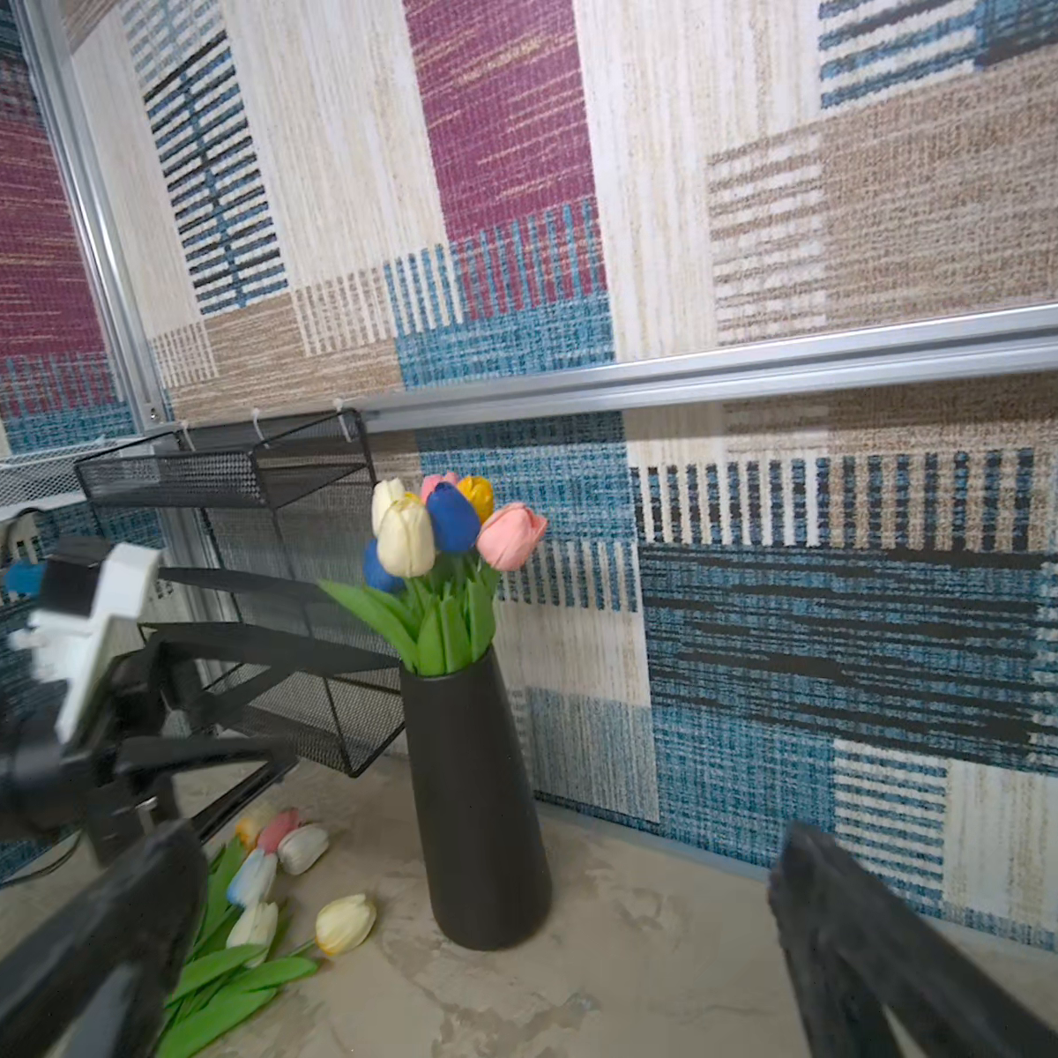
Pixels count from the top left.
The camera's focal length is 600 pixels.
Does the black vase fit in 6 centimeters of space side to side? Answer in JSON. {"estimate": false}
Depth reading at the black vase? Give it in centimetres. Answer in JSON. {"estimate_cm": 43.7}
